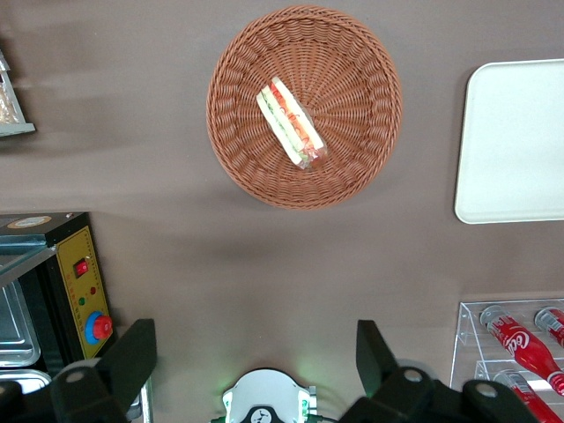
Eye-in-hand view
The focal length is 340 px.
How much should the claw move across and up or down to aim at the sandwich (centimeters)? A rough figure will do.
2 right, then 13 up
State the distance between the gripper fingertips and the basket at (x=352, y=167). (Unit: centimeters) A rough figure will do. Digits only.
44
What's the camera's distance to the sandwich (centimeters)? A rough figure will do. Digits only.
48
